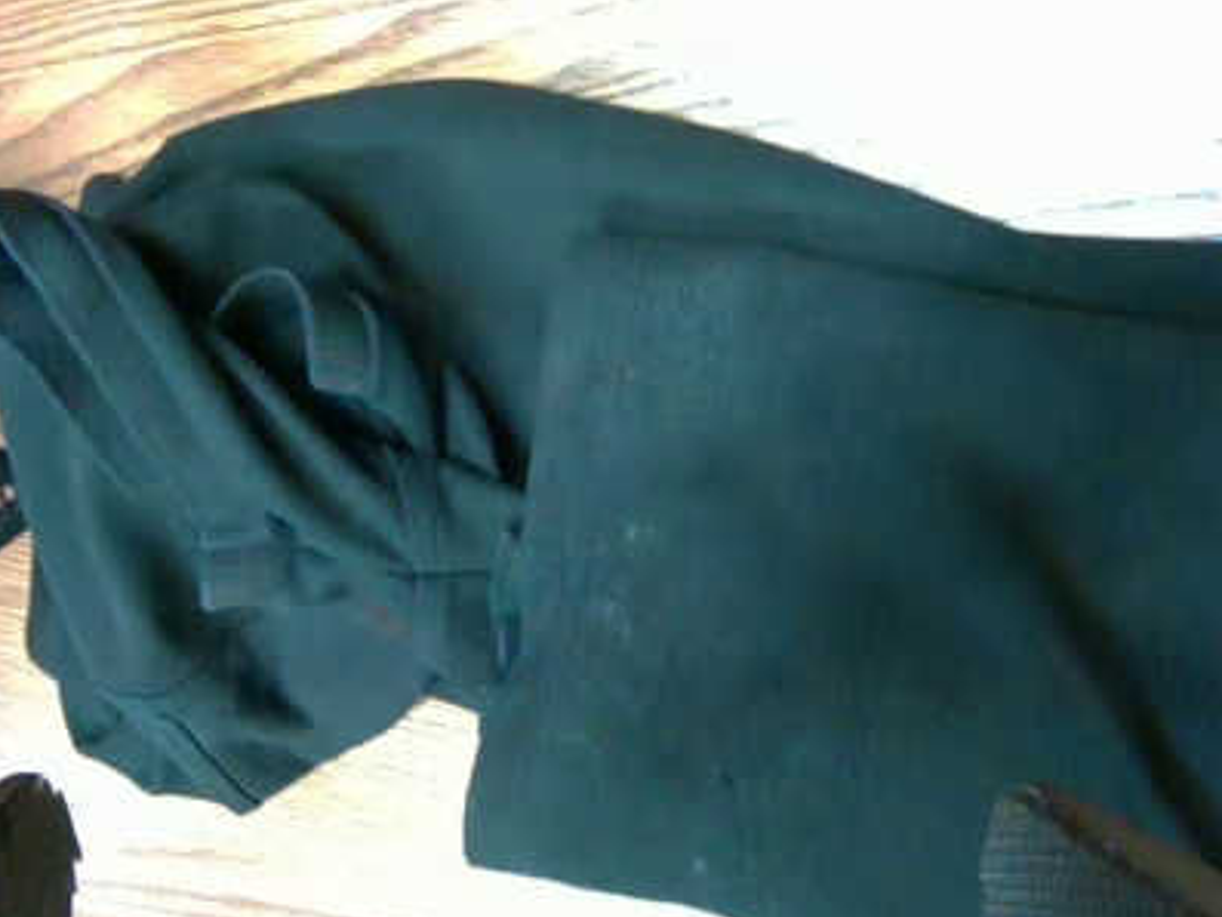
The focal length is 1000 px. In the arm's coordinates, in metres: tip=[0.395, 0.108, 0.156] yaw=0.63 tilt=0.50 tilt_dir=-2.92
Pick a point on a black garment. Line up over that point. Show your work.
Black garment: at (875, 506)
Where the gripper would land: (824, 488)
Error right in the picture ≈ 0.011 m
Error up in the picture ≈ -0.002 m
Picture right, in the arm's axes = (cos(yaw), sin(yaw)) = (cos(0.63), sin(0.63)) = (0.808, 0.589)
Picture up, in the arm's axes = (-sin(yaw), cos(yaw)) = (-0.589, 0.808)
Move = error right × picture right + error up × picture up = 0.011 × (0.808, 0.589) + (-0.002) × (-0.589, 0.808) = (0.010, 0.005) m
New position = tip + move = (0.395, 0.108) + (0.010, 0.005) = (0.405, 0.113) m
Distance to move = √(0.010² + 0.005²) = 0.011 m
Lined up before moving (within 0.02 m)? 0.011 < 0.02, so yes
